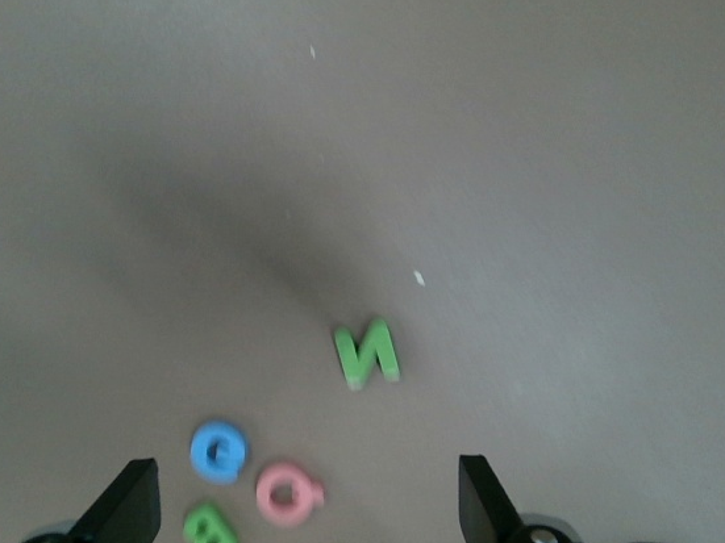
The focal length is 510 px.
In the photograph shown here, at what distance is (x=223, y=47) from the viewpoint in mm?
272

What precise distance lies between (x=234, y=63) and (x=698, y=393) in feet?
1.013

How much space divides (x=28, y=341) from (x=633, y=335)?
0.341 metres

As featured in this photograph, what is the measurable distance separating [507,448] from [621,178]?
0.159 meters

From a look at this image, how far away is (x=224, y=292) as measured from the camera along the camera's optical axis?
28.1cm

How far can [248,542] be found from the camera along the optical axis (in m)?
0.293

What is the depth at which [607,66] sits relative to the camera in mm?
270

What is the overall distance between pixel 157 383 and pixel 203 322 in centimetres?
4.5

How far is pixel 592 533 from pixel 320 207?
0.785 ft

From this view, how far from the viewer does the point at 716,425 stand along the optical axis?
11.12 inches

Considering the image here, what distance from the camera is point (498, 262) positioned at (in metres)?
0.277

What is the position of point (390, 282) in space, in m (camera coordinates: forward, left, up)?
(0.279, -0.015, -0.006)

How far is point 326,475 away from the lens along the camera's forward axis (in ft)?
0.946

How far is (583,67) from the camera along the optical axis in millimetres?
270

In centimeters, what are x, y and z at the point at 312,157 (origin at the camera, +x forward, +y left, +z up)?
(27.5, 2.7, 6.2)

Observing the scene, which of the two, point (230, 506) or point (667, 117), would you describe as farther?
point (230, 506)

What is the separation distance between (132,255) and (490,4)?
23.5cm

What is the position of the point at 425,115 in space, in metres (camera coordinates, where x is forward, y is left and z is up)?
(0.272, -0.033, 0.083)

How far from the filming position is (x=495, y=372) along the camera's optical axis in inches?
11.09
